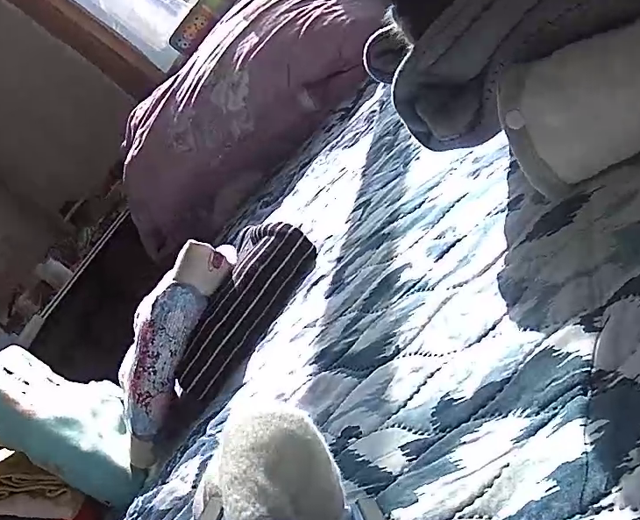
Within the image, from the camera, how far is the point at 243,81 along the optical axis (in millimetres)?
1229

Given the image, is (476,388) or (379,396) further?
(379,396)

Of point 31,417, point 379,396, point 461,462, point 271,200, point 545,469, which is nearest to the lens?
point 545,469

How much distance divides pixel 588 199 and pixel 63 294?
4.938 feet

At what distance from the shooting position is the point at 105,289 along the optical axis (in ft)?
5.625

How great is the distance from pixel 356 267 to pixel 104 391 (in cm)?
36.0

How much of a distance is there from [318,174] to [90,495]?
1.756 ft

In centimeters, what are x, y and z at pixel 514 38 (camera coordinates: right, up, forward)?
(9.3, 10.9, 29.5)

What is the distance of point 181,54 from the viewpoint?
1832 mm

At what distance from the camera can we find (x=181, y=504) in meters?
0.421

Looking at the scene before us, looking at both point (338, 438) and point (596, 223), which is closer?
point (596, 223)

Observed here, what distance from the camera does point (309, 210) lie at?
0.762 m

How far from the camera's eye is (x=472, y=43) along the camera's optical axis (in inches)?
12.27

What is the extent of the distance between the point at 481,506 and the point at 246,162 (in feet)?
3.733

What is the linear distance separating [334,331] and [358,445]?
0.129 meters

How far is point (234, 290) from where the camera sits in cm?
58.4

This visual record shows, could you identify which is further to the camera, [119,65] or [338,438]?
[119,65]

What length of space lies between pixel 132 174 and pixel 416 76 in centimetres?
115.7

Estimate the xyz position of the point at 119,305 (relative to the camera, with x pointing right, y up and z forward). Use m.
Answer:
(-0.545, -0.116, 1.723)

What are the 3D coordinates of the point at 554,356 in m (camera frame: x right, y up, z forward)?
(0.089, -0.034, 0.233)

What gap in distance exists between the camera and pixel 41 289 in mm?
1986

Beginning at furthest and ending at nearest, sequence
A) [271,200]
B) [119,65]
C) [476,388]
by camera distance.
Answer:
[119,65] → [271,200] → [476,388]

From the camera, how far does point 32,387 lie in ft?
1.913
